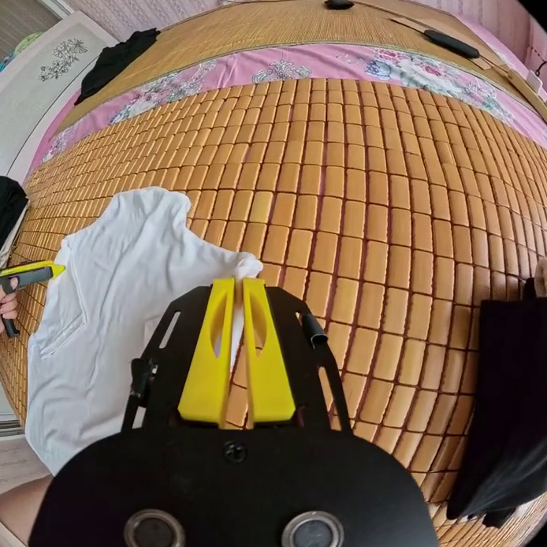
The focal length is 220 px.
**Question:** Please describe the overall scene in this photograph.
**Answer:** The photograph shows a wide-angle view of a surface covered with a mat of small brown tiles, with a pink floral fabric and a woven mat beyond it. A white garment lies on the left, and dark fabric items rest near the edges. A black gripper with yellow fingers occupies the lower foreground, and part of a hand holding a yellow and dark tool is visible at the left edge.

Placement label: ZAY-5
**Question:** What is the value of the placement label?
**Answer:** ZAY-5

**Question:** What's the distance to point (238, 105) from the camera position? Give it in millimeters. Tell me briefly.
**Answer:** Somewhere near 308 mm.

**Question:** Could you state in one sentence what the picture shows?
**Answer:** The picture shows a black gripper with yellow fingers positioned above a brown tiled mat on which a white garment and dark fabric items are lying.

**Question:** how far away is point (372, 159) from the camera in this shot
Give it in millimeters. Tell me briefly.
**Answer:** Close to 234 mm.

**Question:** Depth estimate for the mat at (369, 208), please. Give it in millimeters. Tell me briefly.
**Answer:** 221 mm, roughly.

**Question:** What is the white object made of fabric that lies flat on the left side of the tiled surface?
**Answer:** A white garment

